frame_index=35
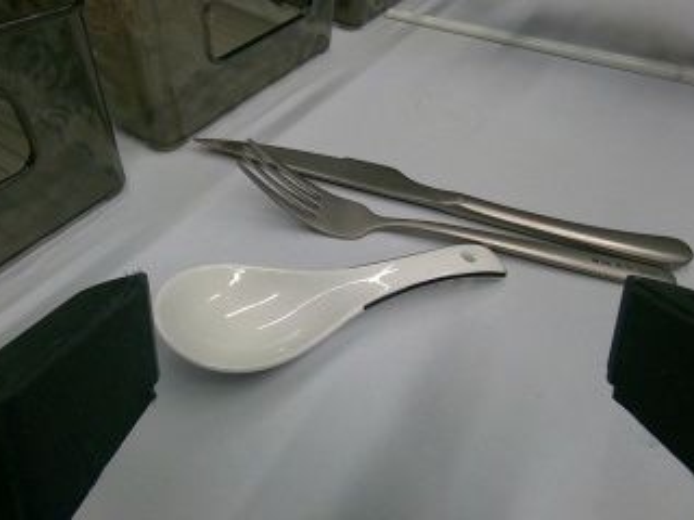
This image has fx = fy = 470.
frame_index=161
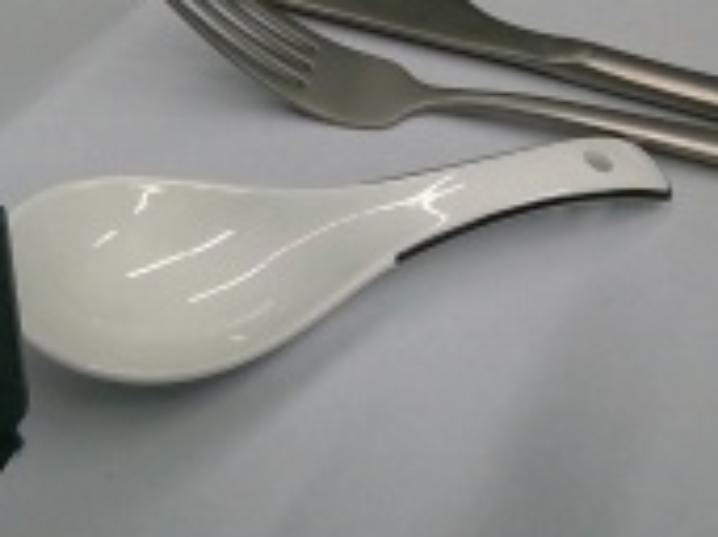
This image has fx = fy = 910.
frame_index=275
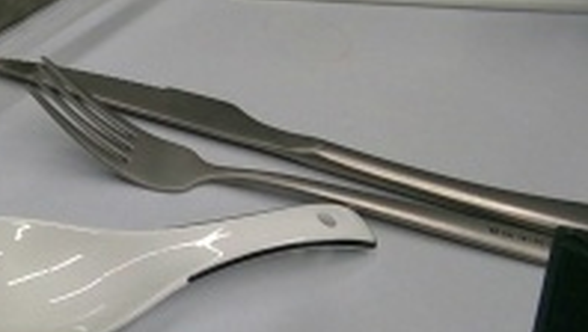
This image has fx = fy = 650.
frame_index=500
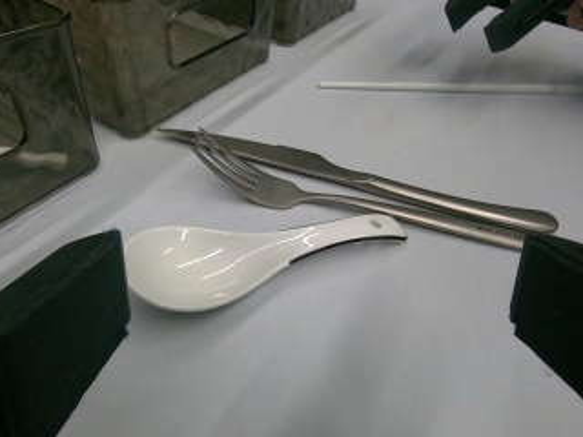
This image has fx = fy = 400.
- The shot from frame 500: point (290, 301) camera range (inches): 6.6
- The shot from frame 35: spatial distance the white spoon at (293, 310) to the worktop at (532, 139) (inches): 7.0
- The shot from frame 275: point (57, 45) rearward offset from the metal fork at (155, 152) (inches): 1.3
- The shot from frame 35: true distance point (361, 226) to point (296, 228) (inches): 1.1
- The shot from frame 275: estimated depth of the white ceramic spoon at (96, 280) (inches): 6.5
